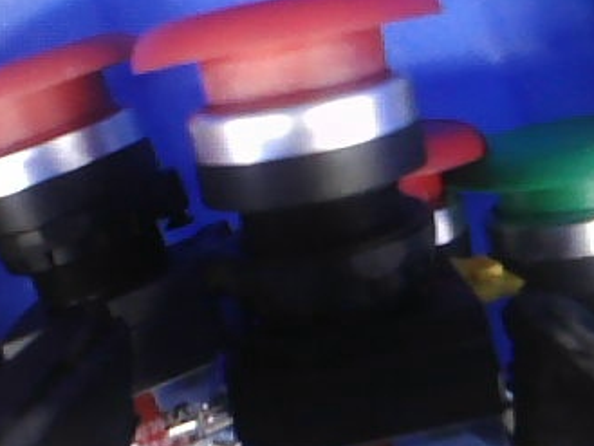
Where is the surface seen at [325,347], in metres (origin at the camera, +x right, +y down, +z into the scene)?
(0.003, 0.015, 0.106)

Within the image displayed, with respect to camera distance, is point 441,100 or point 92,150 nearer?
point 92,150

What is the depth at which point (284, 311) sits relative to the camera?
0.108 metres

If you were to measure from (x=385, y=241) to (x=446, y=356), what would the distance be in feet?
0.049

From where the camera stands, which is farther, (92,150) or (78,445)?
(92,150)

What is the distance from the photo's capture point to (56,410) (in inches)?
3.73

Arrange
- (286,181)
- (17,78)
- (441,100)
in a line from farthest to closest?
(441,100)
(17,78)
(286,181)

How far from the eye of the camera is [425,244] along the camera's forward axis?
10.9 cm

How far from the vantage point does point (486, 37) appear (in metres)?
0.157

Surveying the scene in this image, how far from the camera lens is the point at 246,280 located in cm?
10.9

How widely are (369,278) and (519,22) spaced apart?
0.075 m

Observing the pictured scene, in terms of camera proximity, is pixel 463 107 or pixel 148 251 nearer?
pixel 148 251

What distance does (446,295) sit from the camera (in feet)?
0.361

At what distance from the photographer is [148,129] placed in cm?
15.7

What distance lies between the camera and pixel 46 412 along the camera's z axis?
92 mm

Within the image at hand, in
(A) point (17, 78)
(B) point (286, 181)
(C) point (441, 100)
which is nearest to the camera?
(B) point (286, 181)

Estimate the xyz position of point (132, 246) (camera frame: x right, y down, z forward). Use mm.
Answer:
(-25, 4, 137)

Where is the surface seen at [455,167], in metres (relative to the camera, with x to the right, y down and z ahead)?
(0.024, -0.008, 0.132)

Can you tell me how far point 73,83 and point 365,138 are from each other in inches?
2.03

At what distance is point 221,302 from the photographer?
0.124 meters

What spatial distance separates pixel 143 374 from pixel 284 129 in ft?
0.176

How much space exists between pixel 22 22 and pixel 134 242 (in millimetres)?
47
